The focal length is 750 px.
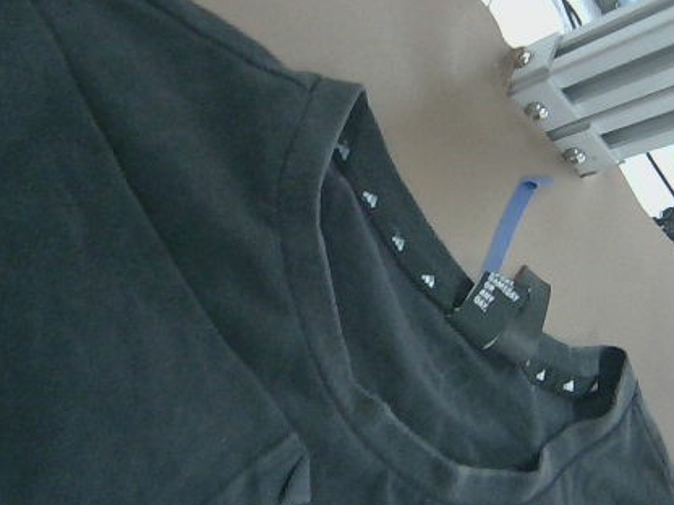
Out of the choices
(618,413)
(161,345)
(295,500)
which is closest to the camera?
(161,345)

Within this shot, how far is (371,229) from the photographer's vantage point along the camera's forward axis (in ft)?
0.959

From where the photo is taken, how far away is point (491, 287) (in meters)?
0.311

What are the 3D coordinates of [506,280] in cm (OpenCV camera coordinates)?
(7.1, 1.2, 31.6)

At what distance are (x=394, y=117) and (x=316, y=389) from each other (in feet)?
0.396

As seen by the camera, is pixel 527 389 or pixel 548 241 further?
pixel 548 241

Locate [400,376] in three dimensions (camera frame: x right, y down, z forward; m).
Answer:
(0.024, 0.047, 0.282)

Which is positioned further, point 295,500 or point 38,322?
point 295,500

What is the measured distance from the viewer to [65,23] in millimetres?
223

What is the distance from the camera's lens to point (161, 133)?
236 mm

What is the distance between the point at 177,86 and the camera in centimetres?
24.5

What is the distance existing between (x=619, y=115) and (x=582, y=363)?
115 mm

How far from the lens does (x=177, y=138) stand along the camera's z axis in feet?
0.788

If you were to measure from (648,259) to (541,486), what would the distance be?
0.160 metres

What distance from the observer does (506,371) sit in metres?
0.319

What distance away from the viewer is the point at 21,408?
19.4cm

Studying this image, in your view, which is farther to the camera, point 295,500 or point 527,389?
point 527,389

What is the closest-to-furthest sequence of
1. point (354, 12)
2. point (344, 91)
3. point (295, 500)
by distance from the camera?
point (295, 500) → point (344, 91) → point (354, 12)

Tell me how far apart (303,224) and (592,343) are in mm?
182

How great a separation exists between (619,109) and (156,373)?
0.237m

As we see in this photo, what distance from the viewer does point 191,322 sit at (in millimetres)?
231

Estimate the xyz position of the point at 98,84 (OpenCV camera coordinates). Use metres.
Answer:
(-0.071, -0.050, 0.226)

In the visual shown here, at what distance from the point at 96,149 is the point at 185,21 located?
58 millimetres
